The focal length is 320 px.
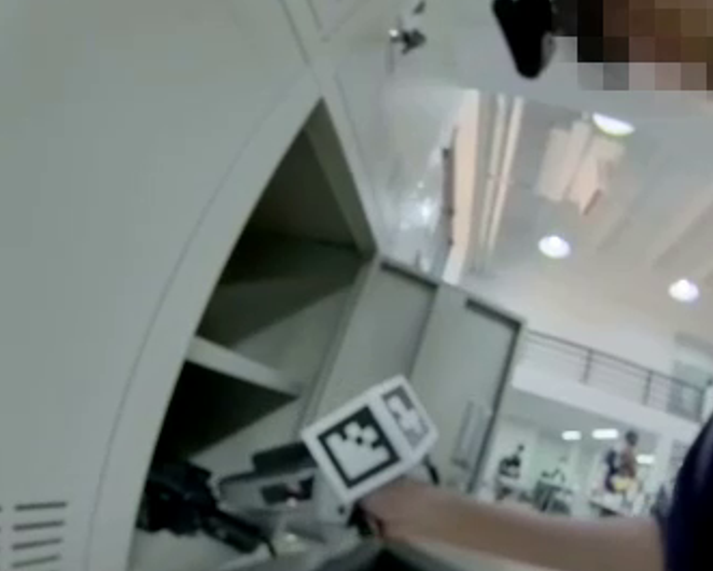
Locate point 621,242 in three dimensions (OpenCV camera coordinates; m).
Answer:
(4.539, -1.013, 4.821)

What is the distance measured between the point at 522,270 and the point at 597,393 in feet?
8.82

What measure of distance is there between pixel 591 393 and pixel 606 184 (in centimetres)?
350.7

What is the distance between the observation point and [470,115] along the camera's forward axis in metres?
4.10

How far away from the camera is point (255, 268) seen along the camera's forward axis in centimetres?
58.4

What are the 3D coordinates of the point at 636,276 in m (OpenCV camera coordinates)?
(5.215, -0.474, 5.051)

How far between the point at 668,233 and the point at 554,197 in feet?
6.57

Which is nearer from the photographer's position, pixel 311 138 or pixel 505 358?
pixel 311 138

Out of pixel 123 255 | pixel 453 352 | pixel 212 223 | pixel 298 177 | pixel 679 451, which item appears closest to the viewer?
pixel 123 255

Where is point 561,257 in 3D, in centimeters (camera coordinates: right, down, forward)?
(380.3, -69.4, 561.5)

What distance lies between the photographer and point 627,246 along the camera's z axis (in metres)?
4.80

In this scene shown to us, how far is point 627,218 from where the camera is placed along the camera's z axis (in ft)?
14.47

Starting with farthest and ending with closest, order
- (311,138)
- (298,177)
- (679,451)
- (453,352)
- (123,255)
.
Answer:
(679,451) > (453,352) > (298,177) > (311,138) > (123,255)

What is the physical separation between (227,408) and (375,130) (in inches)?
17.57

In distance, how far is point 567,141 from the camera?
3.99 m

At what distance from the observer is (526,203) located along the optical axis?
5.29 meters

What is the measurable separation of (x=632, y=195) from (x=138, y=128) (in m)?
5.88

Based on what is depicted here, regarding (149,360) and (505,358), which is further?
(505,358)

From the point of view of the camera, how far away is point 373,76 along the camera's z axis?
33.5cm

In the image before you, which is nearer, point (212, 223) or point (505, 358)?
point (212, 223)

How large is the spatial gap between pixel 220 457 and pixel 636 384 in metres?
6.88

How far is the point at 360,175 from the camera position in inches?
14.40

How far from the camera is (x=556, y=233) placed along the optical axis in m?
5.42
